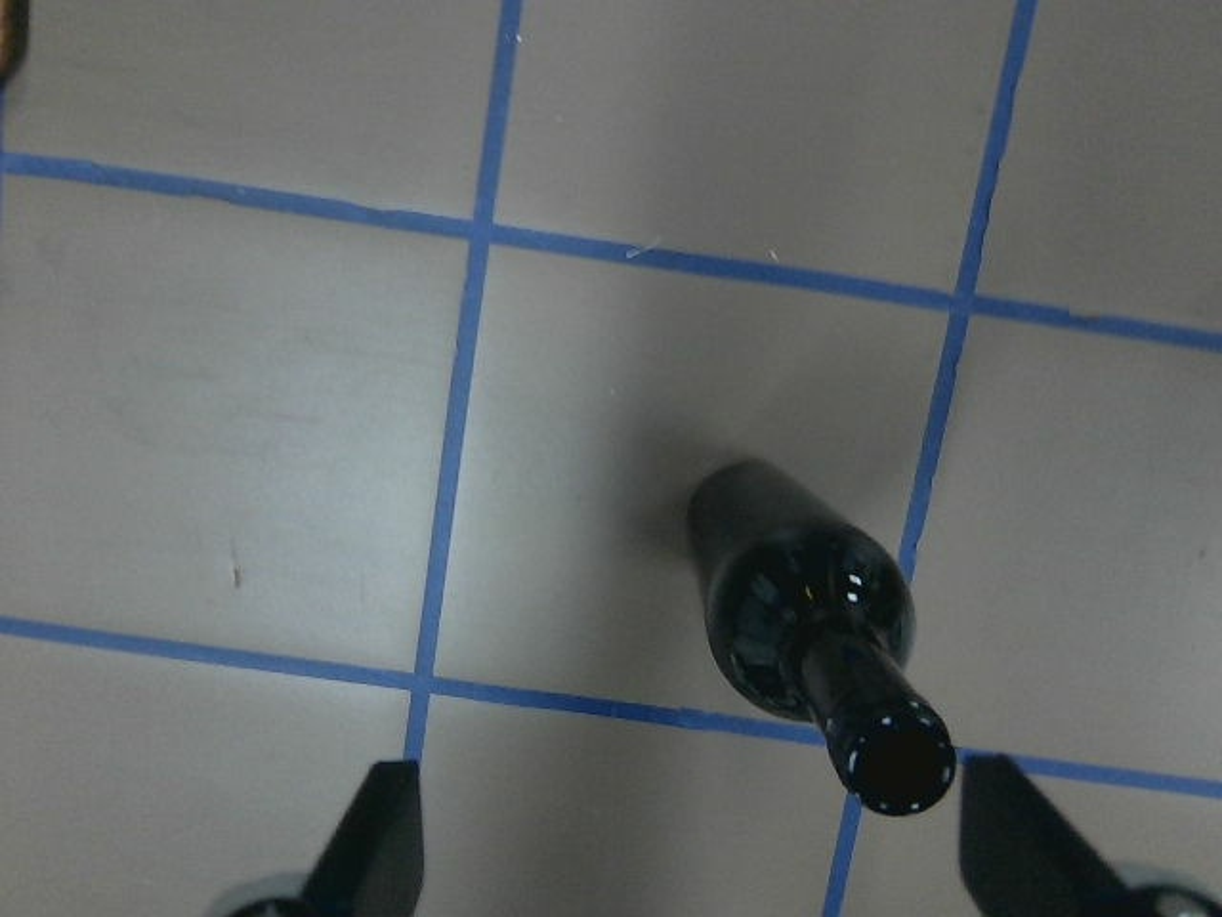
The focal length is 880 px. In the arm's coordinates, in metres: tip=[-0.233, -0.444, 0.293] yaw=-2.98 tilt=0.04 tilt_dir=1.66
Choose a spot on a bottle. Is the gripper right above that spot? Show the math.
Bottle: at (808, 602)
Going straight down, the gripper lands at: (642, 487)
Error right in the picture: about 0.049 m
Error up in the picture: about -0.008 m
Picture right, in the arm's axes = (cos(yaw), sin(yaw)) = (cos(-2.98), sin(-2.98)) = (-0.987, -0.161)
Picture up, in the arm's axes = (-sin(yaw), cos(yaw)) = (0.161, -0.987)
Move = error right * picture right + error up * picture up = 0.049 * (-0.987, -0.161) + (-0.008) * (0.161, -0.987) = (-0.050, 0.000) m
Goal = tip + move = (-0.233, -0.444) + (-0.050, 0.000) = (-0.283, -0.444) m
Distance to move = sqrt((-0.050)^2 + 0.000^2) = 0.050 m
Lined up (within 0.02 m)? 0.050 >= 0.02, so no
